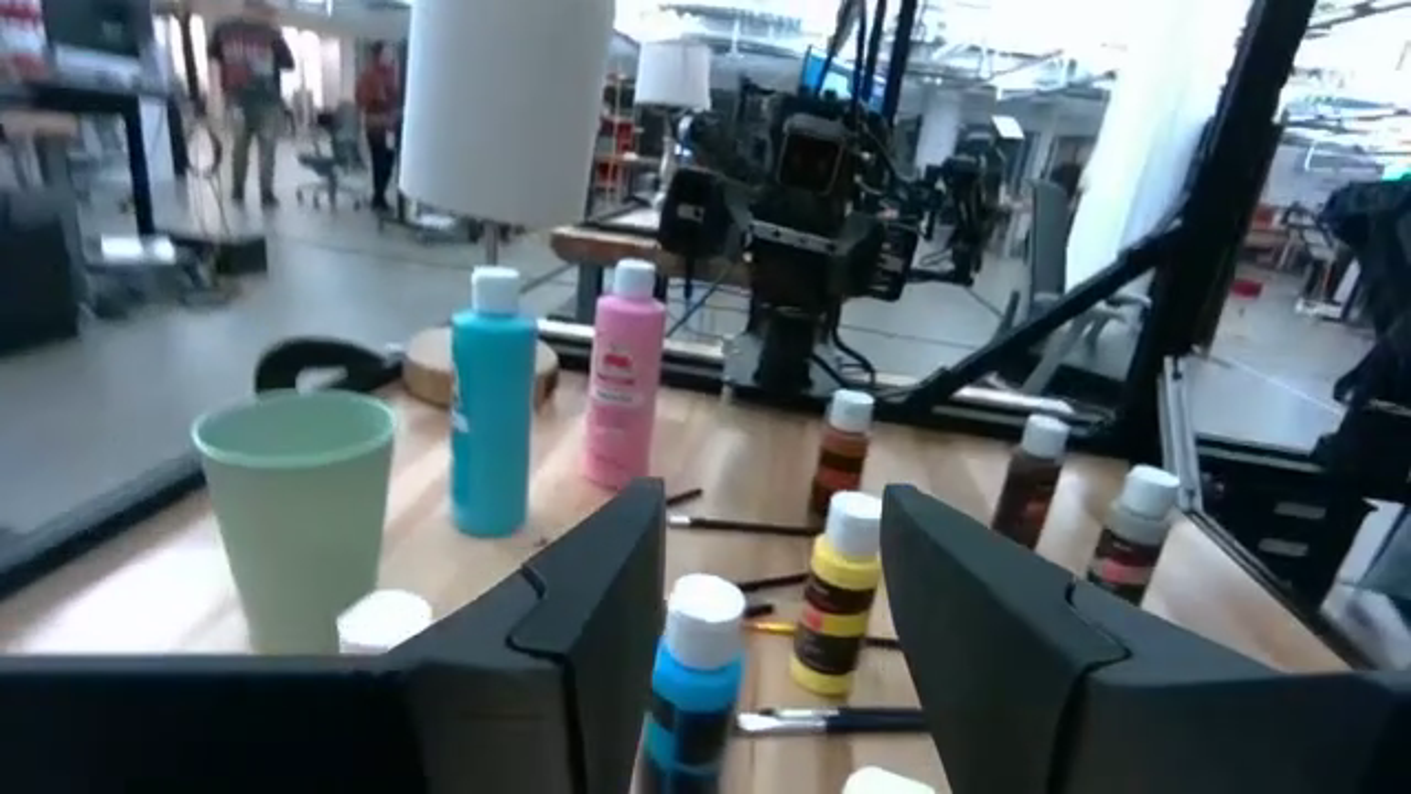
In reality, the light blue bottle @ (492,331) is 45 millimetres wide.
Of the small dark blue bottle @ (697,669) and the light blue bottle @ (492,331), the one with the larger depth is the light blue bottle.
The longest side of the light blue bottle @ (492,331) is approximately 166 millimetres.
